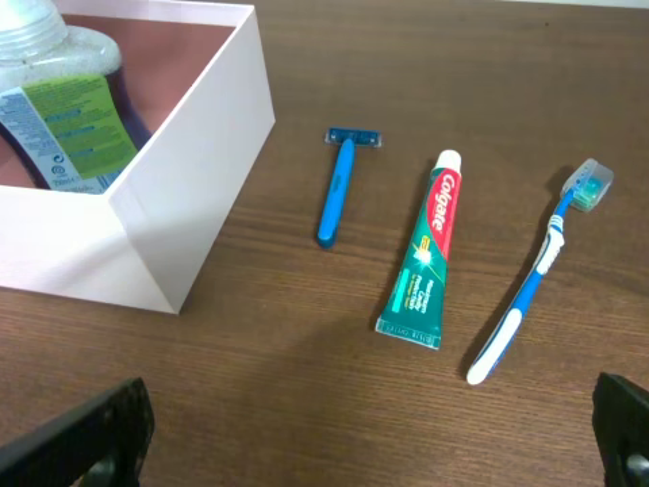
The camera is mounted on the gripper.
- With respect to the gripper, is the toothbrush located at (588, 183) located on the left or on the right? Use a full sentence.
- From the hand's current position, the toothbrush located at (588, 183) is to the right.
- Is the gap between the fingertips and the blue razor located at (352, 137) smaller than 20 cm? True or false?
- False.
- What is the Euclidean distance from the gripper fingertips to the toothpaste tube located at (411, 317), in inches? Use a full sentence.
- The toothpaste tube located at (411, 317) sits 5.6 in from the gripper's fingertips.
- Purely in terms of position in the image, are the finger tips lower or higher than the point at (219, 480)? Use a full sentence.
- In the image, the finger tips appear higher than the point at (219, 480).
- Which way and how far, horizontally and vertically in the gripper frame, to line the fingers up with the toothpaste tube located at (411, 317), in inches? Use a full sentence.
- To line the gripper up with the toothpaste tube located at (411, 317) in its own frame, it should move 1.0 in to the right and 2.5 in down.
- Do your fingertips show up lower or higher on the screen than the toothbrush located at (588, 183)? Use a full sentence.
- In the photo, the fingertips appear lower than the toothbrush located at (588, 183).
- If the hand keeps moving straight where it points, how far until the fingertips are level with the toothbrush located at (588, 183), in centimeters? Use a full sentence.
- The toothbrush located at (588, 183) lies ahead of the gripper tips, along the gripper axis, by 21.5 cm.
